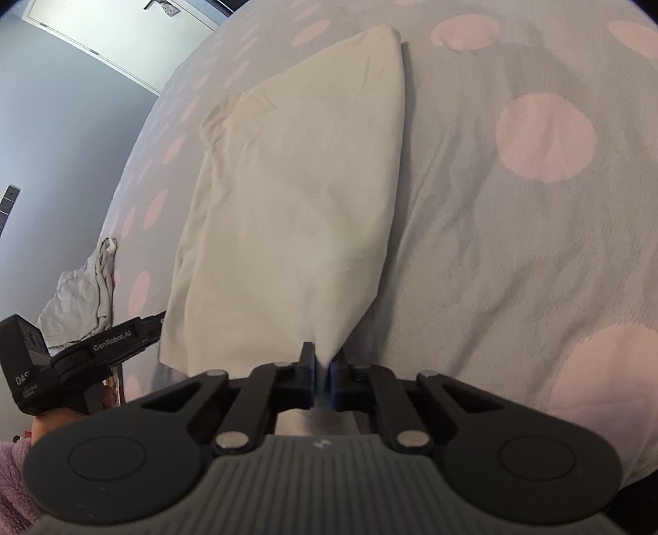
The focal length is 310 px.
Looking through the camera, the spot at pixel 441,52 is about 8.0 inches away.
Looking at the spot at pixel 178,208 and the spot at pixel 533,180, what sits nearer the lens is the spot at pixel 533,180.
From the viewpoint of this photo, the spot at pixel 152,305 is 13.6 inches away.
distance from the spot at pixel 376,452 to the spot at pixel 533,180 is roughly 6.2 inches
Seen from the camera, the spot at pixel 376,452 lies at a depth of 2.1 inches.
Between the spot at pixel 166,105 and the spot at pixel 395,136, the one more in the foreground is the spot at pixel 395,136.
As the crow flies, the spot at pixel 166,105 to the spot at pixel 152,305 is 33.6 inches.
